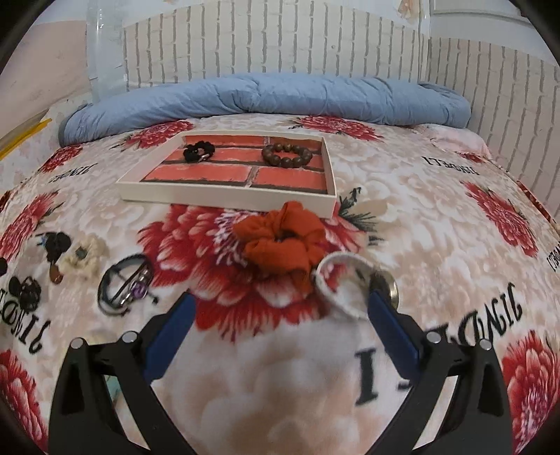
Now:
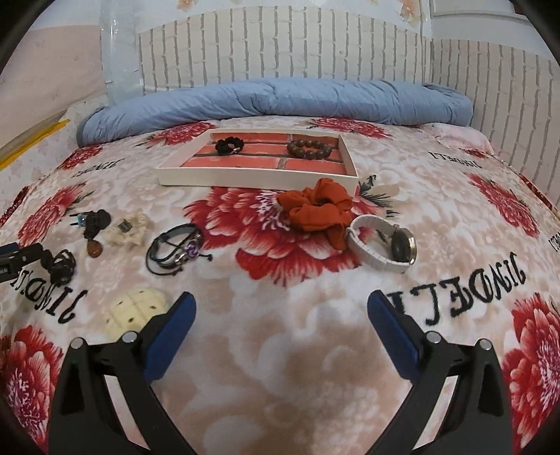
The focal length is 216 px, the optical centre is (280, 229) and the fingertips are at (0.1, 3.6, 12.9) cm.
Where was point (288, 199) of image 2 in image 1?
[244, 231]
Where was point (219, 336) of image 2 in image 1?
[163, 392]
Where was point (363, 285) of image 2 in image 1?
[327, 341]
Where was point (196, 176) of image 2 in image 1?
[155, 192]
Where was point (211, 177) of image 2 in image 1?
[170, 194]
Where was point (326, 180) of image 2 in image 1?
[293, 204]
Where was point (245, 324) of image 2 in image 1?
[189, 382]
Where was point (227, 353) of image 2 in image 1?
[171, 410]
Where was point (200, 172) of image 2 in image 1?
[158, 188]
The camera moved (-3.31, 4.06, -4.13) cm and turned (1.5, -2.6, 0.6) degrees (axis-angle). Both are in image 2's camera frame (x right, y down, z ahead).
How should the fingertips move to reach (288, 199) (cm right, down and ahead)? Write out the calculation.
In image 1: (244, 231)
Lens distortion: small
Corrected for the turn = (244, 231) rotated by (-1.5, 2.6, -0.6) degrees = (254, 237)
Shift in y = 237 − 199 = 38 px
Pixels from centre = 237 − 229 = 8 px
Depth = (focal length × move down − pixels from centre × move ahead) ÷ shift = (216 × 4.06 − 8 × (-4.13)) ÷ 38 = (876.96 − (-33.04)) ÷ 38 = 910 ÷ 38 = 23.9 cm
Right of the camera = (x − centre x) × depth ÷ focal length = (288 − 280) × 23.9 ÷ 216 = 0.9 cm
Down from the camera = (y − centre y) × depth ÷ focal length = (199 − 229) × 23.9 ÷ 216 = -3.3 cm
From the fingertips = (right, down, depth) − fingertips = (0.9, -3.3, 23.9) − (0.1, 3.6, 12.9) = (0.8, -6.9, 11.0) cm
Between the fingers? no
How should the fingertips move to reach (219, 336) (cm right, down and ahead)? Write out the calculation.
In image 1: (163, 392)
Lens distortion: too large to triangulate
Estimated depth ≈ 15.0 cm
Right of the camera ≈ -4.8 cm
Down from the camera ≈ 8.4 cm
From the fingertips = (right, down, depth) − fingertips = (-4.8, 8.4, 15.0) − (0.1, 3.6, 12.9) = (-4.9, 4.8, 2.1) cm
Between the fingers? no
